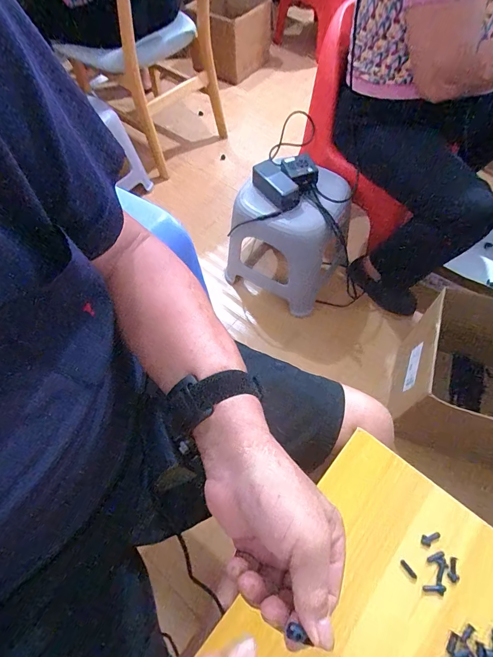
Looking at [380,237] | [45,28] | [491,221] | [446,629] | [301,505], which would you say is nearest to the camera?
[301,505]

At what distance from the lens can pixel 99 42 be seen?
113.9 cm

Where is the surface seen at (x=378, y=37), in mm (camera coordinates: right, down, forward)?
(294, -649, 794)

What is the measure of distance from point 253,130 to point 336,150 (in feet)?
3.047

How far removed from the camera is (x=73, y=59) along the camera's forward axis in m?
1.210

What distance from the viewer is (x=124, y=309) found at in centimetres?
30.3

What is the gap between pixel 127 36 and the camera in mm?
1106

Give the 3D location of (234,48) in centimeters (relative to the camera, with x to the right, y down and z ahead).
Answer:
(-6.1, -144.5, 183.4)

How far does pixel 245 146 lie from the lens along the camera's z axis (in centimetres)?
175.0

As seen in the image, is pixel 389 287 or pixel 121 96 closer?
pixel 389 287

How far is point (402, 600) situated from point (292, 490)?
8.54 inches

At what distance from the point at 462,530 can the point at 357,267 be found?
892mm

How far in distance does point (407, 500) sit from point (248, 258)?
951 mm

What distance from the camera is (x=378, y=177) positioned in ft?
3.380

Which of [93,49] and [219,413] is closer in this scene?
[219,413]

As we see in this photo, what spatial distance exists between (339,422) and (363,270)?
805 mm

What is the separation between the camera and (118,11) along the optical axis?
1.045m

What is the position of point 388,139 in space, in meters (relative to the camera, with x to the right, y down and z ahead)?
(0.371, -0.494, 0.931)

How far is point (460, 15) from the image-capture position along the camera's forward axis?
2.052 ft

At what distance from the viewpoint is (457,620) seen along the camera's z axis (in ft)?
1.045

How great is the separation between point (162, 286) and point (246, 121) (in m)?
1.855

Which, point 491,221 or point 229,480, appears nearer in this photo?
point 229,480

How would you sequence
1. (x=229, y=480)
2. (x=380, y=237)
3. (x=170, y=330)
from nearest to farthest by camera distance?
(x=229, y=480) < (x=170, y=330) < (x=380, y=237)
